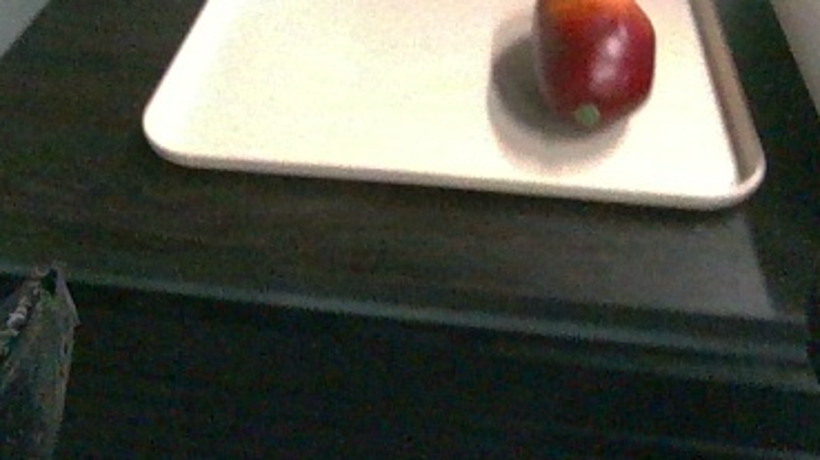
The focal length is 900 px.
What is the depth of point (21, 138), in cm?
47.2
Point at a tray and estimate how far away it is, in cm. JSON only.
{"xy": [352, 56], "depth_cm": 51.9}
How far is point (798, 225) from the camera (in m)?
0.396
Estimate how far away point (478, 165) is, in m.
0.436
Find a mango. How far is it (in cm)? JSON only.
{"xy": [594, 41], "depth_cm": 42.8}
